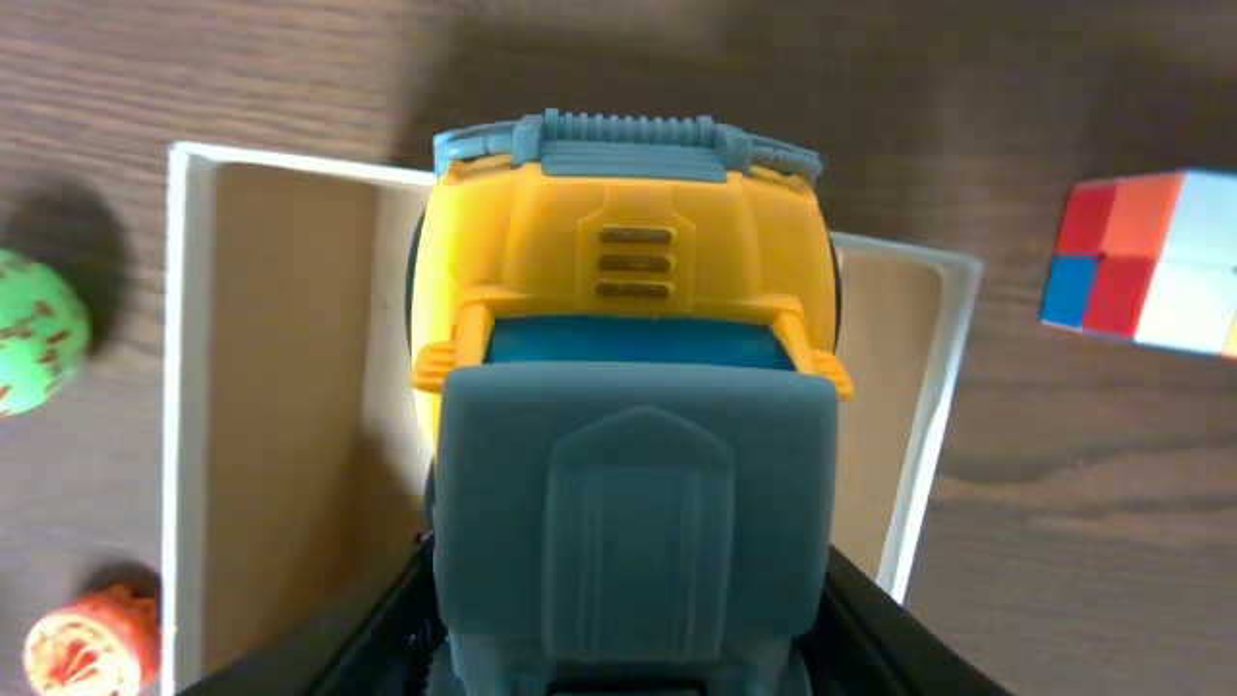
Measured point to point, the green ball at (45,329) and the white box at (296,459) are 12cm apart.
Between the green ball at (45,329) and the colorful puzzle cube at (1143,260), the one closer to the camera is the colorful puzzle cube.
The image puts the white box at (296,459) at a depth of 21cm.
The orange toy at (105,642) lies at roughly 27cm from the camera.
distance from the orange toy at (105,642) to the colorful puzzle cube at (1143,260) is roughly 41cm
